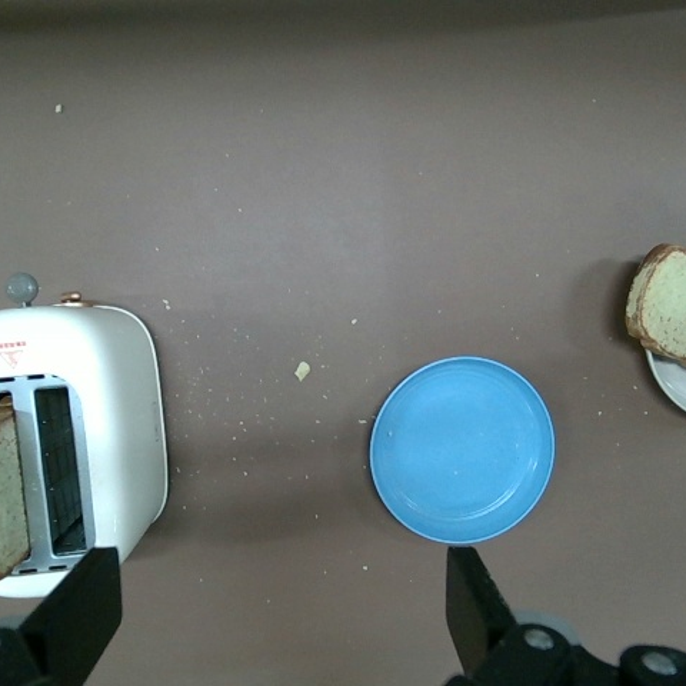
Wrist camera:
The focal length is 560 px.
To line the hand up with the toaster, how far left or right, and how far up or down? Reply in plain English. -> 17.4cm to the left and 3.2cm up.
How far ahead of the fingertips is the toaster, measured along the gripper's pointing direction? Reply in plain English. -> 24.9cm along the approach axis.
